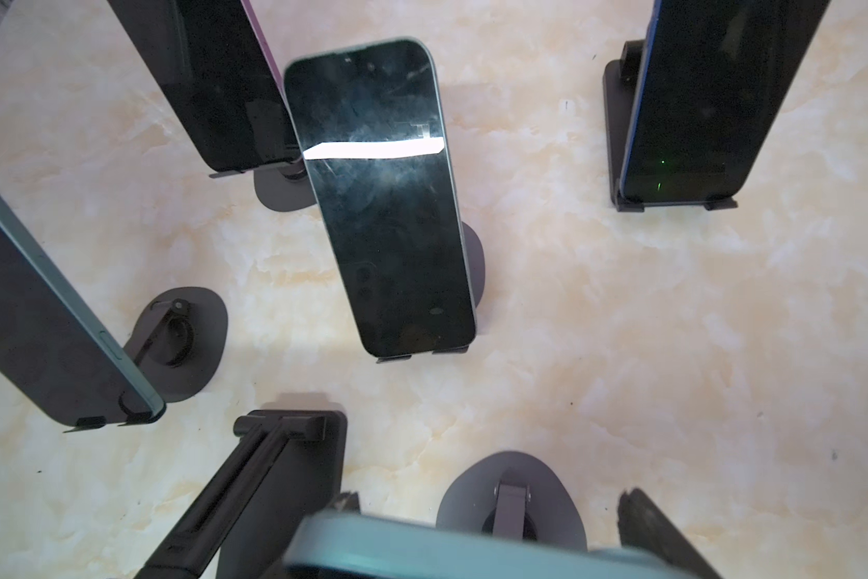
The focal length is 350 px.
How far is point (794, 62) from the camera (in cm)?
16.3
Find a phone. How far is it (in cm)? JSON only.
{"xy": [363, 100], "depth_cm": 16.1}
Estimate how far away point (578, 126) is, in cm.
26.5
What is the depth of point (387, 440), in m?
0.22
